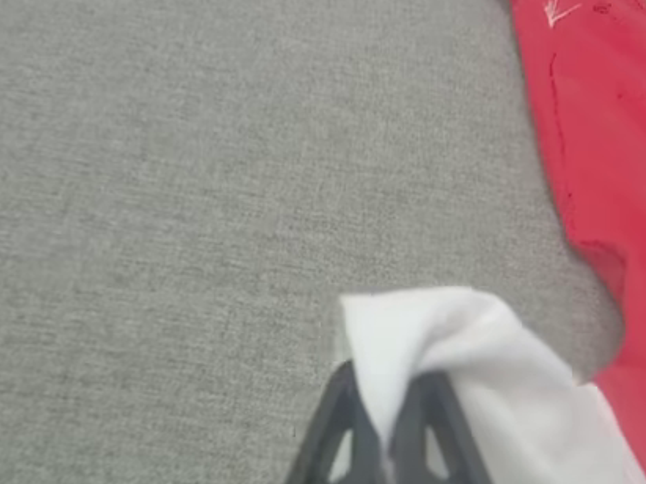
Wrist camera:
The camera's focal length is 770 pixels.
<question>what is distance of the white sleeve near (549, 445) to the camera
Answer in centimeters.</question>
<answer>About 9.9 cm</answer>
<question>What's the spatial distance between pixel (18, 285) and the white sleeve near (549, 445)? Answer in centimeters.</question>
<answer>About 14.7 cm</answer>
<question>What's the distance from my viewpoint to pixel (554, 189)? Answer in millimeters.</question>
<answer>About 249 mm</answer>
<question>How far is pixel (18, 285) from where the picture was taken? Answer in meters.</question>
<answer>About 0.201 m</answer>
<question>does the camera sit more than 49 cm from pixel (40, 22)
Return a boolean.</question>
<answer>False</answer>
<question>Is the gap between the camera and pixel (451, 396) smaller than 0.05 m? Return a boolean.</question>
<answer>False</answer>
